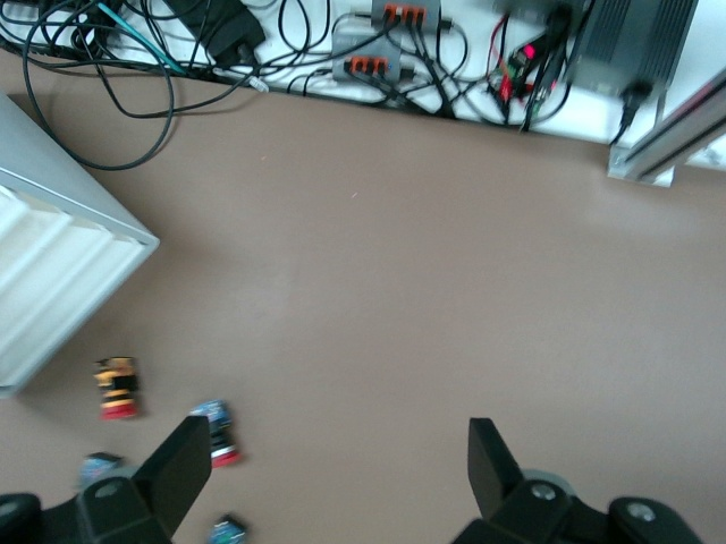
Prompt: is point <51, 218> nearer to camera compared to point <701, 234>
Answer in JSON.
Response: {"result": true}

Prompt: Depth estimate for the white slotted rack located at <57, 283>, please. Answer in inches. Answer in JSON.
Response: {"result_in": 20.2}

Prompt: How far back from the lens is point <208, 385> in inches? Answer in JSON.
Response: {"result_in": 22.4}

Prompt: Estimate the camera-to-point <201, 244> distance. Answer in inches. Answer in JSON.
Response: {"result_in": 23.7}

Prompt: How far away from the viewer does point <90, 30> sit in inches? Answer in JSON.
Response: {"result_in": 25.0}

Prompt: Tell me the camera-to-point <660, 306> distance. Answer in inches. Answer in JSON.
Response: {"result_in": 21.6}

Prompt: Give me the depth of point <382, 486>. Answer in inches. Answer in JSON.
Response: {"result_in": 21.1}

